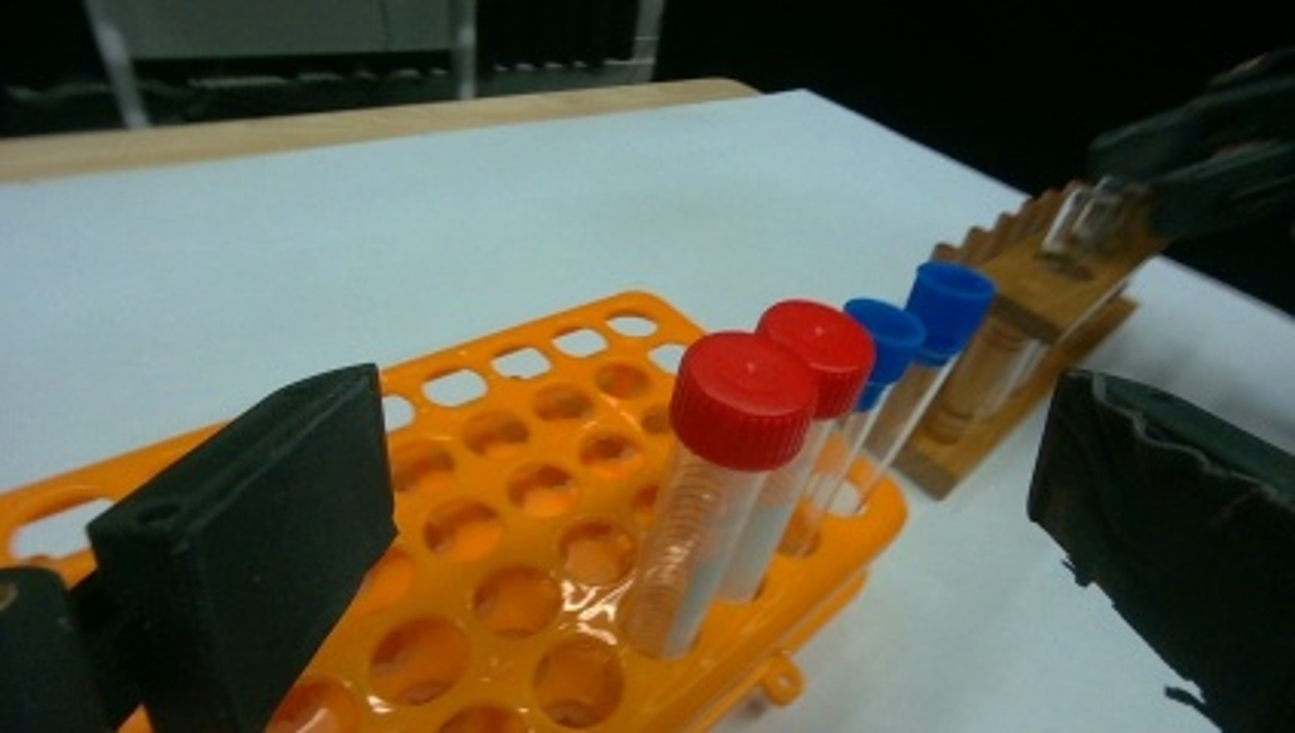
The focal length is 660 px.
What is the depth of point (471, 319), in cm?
29.1
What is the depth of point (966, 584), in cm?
22.8
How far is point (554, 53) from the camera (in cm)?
237.8
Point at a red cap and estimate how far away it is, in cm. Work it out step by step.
Location: (743, 398)
Opposite edges: (678, 380), (809, 423)
Span in pixels = √((809 - 678)² + (423 - 380)²) = 138 px
True span ≈ 1.9 cm
Distance from the camera = focal length · true span / span in pixels = 660 · 1.9 / 138 = 9.1 cm
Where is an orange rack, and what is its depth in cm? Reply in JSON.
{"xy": [474, 645], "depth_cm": 13.4}
